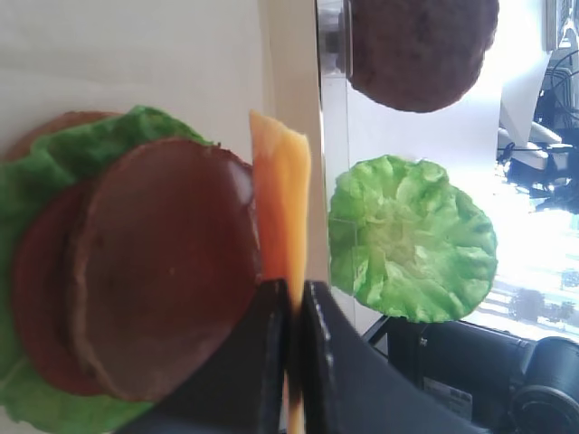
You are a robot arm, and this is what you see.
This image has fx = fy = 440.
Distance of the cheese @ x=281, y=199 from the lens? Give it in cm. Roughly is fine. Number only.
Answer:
11
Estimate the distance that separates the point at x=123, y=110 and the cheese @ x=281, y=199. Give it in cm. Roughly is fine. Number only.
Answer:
10
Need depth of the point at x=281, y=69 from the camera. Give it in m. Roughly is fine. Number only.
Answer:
0.24
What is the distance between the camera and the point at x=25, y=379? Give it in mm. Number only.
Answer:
137
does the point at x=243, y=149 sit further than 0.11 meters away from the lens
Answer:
Yes
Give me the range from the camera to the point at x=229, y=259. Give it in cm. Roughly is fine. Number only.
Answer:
17
